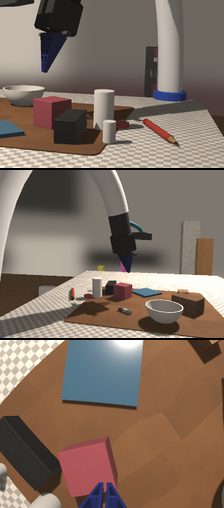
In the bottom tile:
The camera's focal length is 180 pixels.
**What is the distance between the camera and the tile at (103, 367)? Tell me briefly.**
I'd estimate 195 millimetres.

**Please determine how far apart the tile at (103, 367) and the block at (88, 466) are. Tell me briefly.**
About 109 millimetres.

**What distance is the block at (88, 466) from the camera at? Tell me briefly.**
Roughly 160 millimetres from the viewpoint.

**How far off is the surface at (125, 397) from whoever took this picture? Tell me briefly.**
Approximately 195 millimetres.

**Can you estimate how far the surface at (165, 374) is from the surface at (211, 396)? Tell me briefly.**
About 64 millimetres.

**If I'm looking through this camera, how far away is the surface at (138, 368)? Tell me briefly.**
It's about 193 millimetres away.

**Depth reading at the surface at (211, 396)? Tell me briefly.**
Depth: 196 millimetres.

